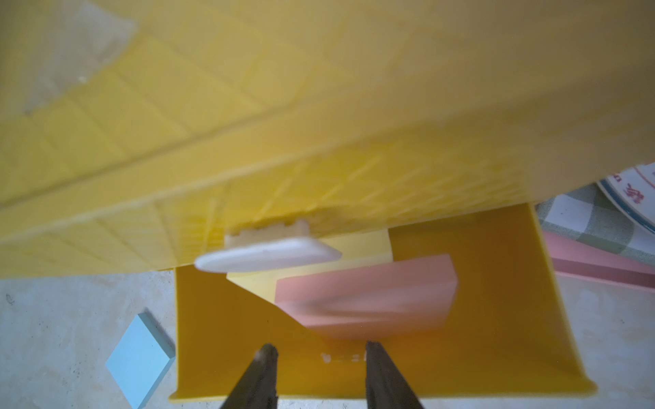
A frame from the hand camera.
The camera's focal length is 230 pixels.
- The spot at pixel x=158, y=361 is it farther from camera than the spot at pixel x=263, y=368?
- Yes.
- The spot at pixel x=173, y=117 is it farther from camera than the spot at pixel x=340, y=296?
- No.
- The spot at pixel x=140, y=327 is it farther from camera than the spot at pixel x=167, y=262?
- Yes.
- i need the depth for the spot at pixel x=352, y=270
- 9.7 centimetres.
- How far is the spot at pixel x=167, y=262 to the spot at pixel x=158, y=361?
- Roughly 29.5 centimetres in a straight line.
